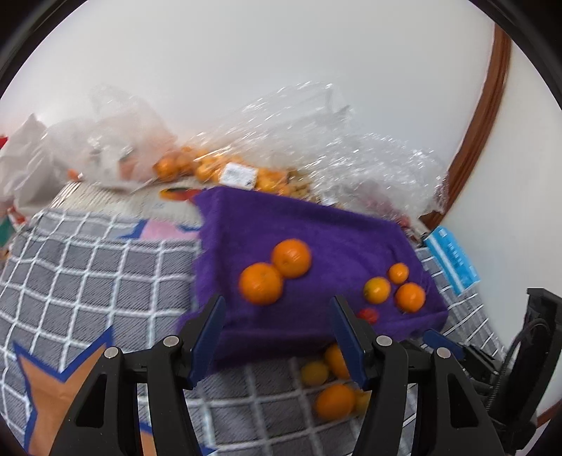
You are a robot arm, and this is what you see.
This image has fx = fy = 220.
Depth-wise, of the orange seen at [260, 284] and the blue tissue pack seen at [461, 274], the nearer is the orange.
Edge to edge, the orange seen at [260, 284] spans 0.04 m.
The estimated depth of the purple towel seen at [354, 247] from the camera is 0.32 m.
